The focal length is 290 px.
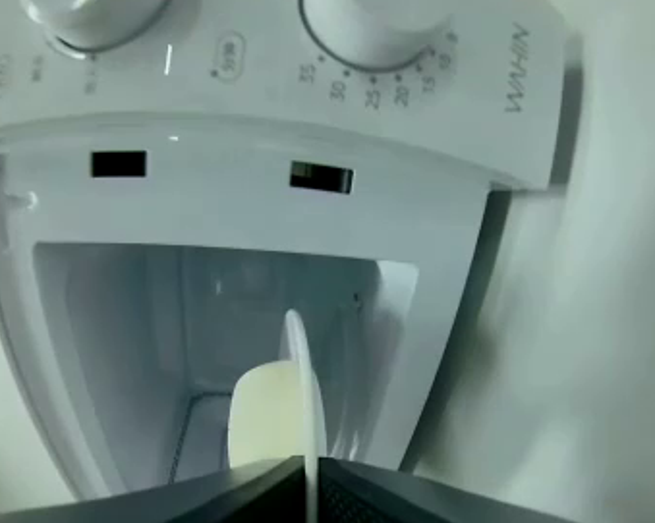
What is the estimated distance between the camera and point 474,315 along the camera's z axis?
160 millimetres

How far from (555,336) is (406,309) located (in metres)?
0.071

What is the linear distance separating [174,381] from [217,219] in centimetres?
33.9

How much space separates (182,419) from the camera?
0.329 m

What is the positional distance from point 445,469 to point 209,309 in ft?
1.121

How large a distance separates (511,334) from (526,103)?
0.105 m

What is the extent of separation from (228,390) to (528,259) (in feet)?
1.390

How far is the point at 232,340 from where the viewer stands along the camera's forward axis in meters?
0.402

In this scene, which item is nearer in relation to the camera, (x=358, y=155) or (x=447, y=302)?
(x=358, y=155)

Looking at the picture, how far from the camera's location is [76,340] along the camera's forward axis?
12.3cm

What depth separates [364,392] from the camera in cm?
18.0

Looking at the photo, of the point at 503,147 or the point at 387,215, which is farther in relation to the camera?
the point at 387,215

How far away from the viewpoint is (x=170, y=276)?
34.0cm

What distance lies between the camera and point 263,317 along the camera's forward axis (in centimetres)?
40.5

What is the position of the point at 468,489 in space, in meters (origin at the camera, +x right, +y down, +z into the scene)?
(0.087, 0.132, 0.130)

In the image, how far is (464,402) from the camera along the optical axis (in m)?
0.153

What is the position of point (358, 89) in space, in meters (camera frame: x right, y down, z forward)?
(0.009, -0.053, 0.086)

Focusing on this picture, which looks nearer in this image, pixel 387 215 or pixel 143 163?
pixel 143 163

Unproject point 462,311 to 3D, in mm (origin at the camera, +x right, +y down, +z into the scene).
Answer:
(84, 29, 170)

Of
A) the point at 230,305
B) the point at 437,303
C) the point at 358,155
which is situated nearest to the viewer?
the point at 358,155

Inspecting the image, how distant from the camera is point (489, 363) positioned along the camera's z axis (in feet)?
0.465

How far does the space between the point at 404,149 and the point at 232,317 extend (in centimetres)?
35.4

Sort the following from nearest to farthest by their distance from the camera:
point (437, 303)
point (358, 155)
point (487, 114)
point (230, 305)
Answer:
1. point (487, 114)
2. point (358, 155)
3. point (437, 303)
4. point (230, 305)
